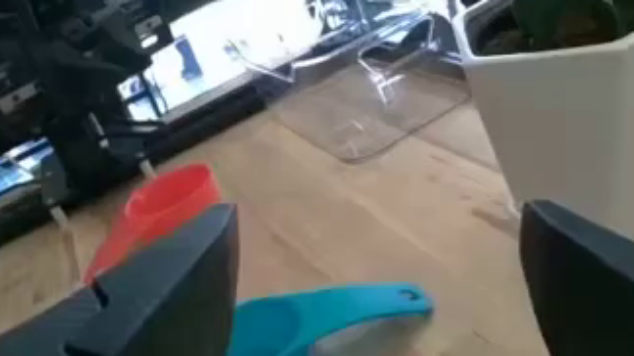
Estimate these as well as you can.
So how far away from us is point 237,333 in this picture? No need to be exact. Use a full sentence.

Seen from the camera, point 237,333 lies at a depth of 39 cm.

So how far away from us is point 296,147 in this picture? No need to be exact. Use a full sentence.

Seen from the camera, point 296,147 lies at a depth of 65 cm.

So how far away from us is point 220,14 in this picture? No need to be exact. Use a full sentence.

Seen from the camera, point 220,14 lies at a depth of 125 cm.

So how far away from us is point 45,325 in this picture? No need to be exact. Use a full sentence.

Seen from the camera, point 45,325 lies at a depth of 7 cm.

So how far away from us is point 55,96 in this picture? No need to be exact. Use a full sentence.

Seen from the camera, point 55,96 lies at a depth of 53 cm.

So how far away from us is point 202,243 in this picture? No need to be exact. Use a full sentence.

Seen from the camera, point 202,243 lies at a depth of 9 cm.

